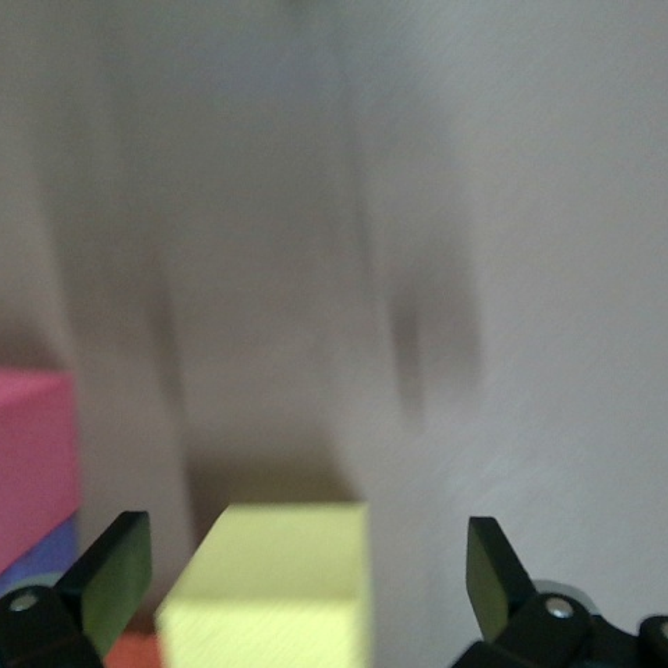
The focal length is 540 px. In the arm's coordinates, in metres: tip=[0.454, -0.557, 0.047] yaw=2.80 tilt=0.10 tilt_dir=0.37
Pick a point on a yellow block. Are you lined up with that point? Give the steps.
Yellow block: at (273, 592)
Where the gripper would land: (329, 471)
Error right in the picture ≈ -0.011 m
Error up in the picture ≈ -0.014 m
Picture right, in the arm's axes = (cos(yaw), sin(yaw)) = (cos(2.80), sin(2.80)) = (-0.942, 0.335)
Picture up, in the arm's axes = (-sin(yaw), cos(yaw)) = (-0.335, -0.942)
Move = error right × picture right + error up × picture up = -0.011 × (-0.942, 0.335) + (-0.014) × (-0.335, -0.942) = (0.015, 0.010) m
New position = tip + move = (0.454, -0.557) + (0.015, 0.010) = (0.469, -0.547) m
Length of the move = √(0.015² + 0.010²) = 0.018 m
Lined up (within 0.02 m)? 0.018 < 0.02, so yes
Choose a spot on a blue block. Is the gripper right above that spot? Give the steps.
Blue block: at (53, 555)
Where the gripper would land: (329, 471)
Error right in the picture ≈ -0.111 m
Error up in the picture ≈ -0.030 m
Picture right, in the arm's axes = (cos(yaw), sin(yaw)) = (cos(2.80), sin(2.80)) = (-0.942, 0.335)
Picture up, in the arm's axes = (-sin(yaw), cos(yaw)) = (-0.335, -0.942)
Move = error right × picture right + error up × picture up = -0.111 × (-0.942, 0.335) + (-0.030) × (-0.335, -0.942) = (0.115, -0.009) m
New position = tip + move = (0.454, -0.557) + (0.115, -0.009) = (0.569, -0.566) m
Length of the move = √(0.115² + (-0.009)²) = 0.115 m
Lined up (within 0.02 m)? 0.115 ≥ 0.02, so no
